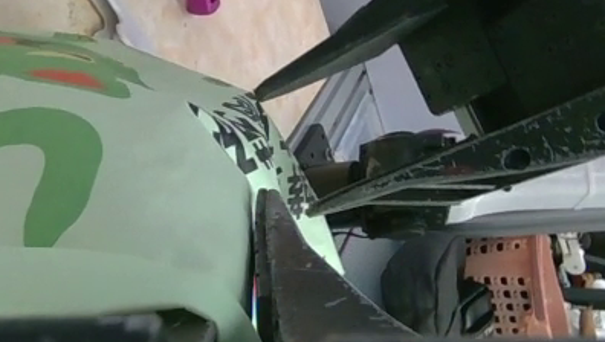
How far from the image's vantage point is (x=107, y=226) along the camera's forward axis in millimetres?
110

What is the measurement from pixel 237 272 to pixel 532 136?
0.17 meters

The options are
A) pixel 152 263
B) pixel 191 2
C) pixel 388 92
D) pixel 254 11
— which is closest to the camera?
pixel 152 263

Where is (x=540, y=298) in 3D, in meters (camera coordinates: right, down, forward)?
(0.329, 0.176, 0.963)

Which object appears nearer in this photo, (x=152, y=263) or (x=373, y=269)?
(x=152, y=263)

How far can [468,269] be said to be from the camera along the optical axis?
979mm

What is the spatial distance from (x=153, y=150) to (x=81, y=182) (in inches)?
0.63

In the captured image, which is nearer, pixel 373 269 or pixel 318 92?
pixel 318 92

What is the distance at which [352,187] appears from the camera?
0.849 feet

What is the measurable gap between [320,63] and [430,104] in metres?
0.06

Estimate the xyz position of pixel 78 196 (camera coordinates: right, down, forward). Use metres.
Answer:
(-0.040, 0.004, 0.116)

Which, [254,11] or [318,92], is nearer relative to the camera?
[254,11]

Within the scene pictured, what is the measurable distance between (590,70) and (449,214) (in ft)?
1.14

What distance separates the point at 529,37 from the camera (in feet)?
0.81

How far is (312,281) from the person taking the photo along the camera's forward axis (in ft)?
0.30

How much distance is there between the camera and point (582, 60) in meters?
0.23

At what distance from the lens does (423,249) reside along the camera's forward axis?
2.804 ft

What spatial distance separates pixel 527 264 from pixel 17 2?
0.81m

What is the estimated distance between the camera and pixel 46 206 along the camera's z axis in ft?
0.38

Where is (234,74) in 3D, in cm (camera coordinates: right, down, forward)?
(-6.0, -8.5, 56.8)

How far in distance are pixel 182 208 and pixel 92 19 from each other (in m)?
0.33

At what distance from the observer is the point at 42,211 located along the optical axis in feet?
0.37

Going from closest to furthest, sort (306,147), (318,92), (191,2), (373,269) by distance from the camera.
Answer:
1. (191,2)
2. (306,147)
3. (318,92)
4. (373,269)
